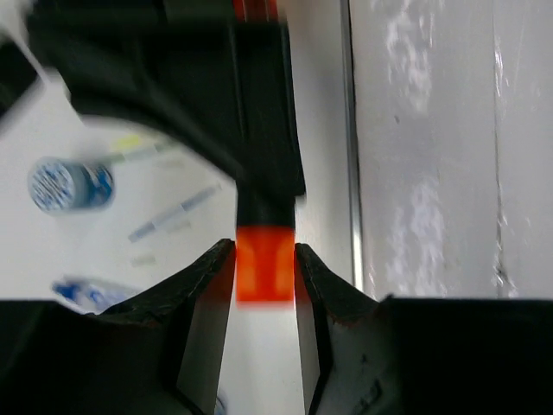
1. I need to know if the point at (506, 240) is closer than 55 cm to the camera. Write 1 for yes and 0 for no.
1
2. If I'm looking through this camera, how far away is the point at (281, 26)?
Approximately 14.9 cm
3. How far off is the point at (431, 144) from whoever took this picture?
Approximately 37.4 cm
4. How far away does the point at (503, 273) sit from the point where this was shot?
Approximately 37.3 cm
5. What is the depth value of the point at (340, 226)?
Approximately 40.3 cm
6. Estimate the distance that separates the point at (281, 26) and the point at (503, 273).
Approximately 36.8 cm
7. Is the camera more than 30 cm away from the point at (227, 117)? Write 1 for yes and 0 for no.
0
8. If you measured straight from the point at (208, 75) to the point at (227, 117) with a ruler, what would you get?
Approximately 1.9 cm
